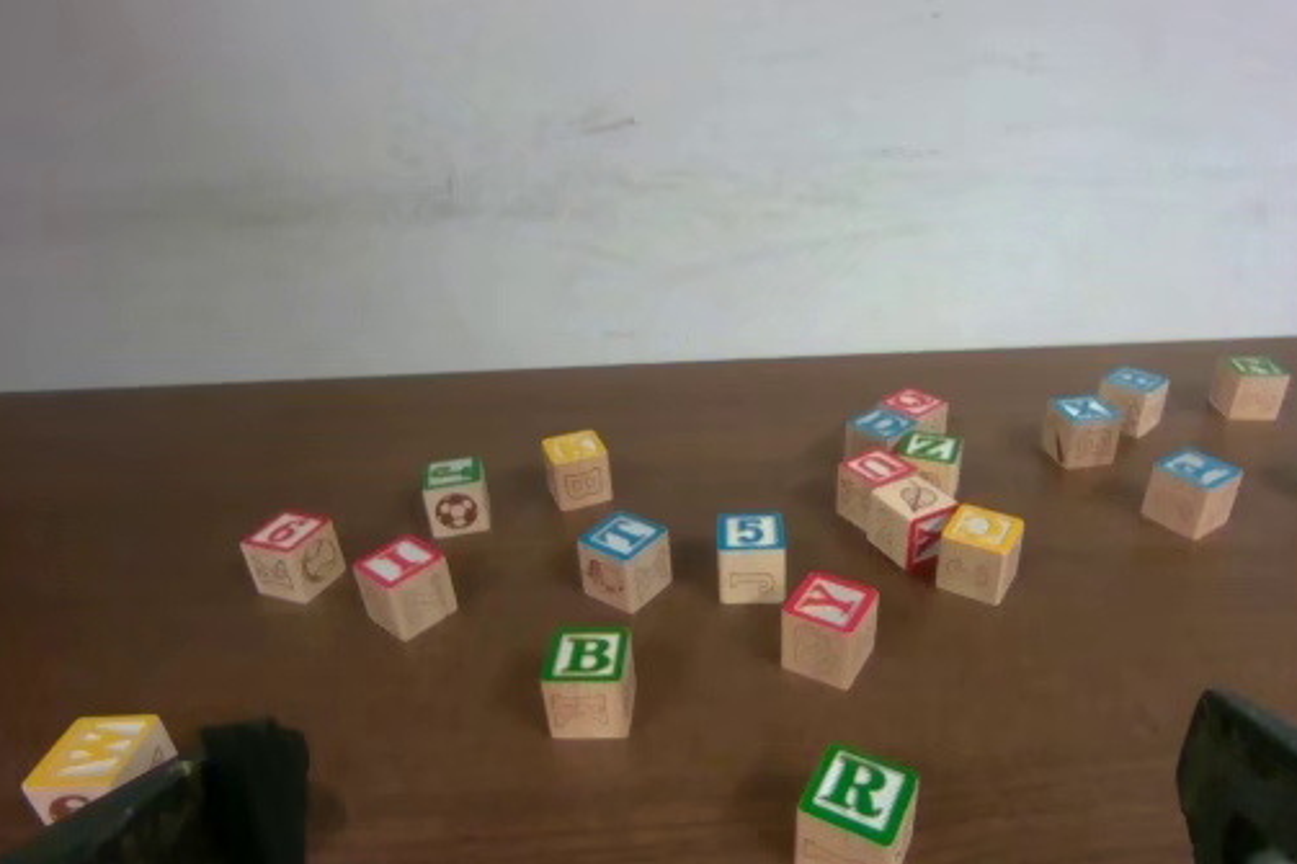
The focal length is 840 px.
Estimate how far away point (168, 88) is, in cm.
52.6
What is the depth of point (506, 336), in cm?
61.4
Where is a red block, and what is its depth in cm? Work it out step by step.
Position in the image: (831, 630)
Opposite edges: (812, 678), (842, 579)
Size in the image = √((842 - 812)² + (678 - 579)²) = 103 px
Real size ≈ 4.1 cm
Depth = focal length × real size / size in the image = 840 × 4.1 / 103 = 33.4 cm
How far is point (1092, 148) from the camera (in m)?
0.558
